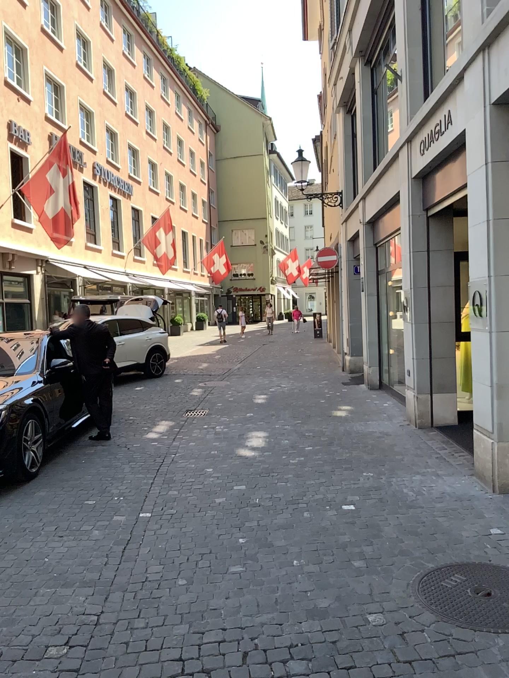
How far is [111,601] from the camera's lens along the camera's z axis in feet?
10.5

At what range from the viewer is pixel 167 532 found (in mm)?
4148

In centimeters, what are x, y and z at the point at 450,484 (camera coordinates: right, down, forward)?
(165, 125, 478)

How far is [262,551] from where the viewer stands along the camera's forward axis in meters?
3.72

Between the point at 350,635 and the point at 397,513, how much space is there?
1612 mm

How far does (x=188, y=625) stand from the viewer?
291cm

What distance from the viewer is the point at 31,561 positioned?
373cm

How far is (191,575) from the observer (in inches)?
136

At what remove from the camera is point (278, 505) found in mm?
4543

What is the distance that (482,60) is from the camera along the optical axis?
455 cm

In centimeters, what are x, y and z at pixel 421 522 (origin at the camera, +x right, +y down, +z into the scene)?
(118, 132, 404)

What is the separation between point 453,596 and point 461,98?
4.07 metres

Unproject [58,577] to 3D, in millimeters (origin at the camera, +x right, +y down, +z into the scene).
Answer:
(-1215, 1482, 3494)

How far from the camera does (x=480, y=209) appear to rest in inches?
182
